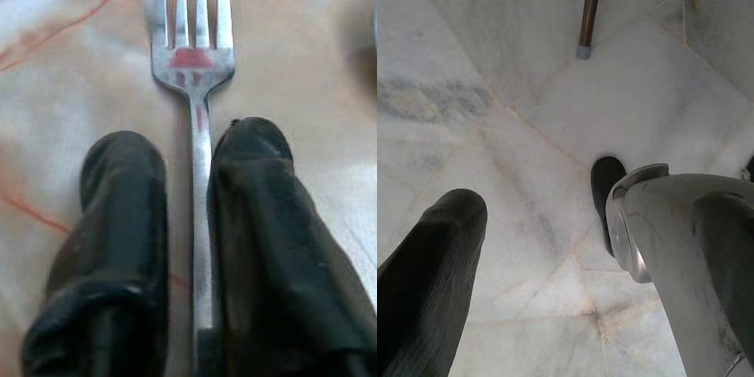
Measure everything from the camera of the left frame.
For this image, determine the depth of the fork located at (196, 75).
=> 0.116 m
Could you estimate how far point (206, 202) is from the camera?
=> 0.103 m
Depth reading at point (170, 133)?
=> 0.109 m
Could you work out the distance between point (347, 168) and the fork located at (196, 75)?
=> 0.047 m
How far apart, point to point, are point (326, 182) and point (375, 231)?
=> 0.016 m
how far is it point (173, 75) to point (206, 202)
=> 0.038 m
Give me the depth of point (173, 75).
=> 0.117 m
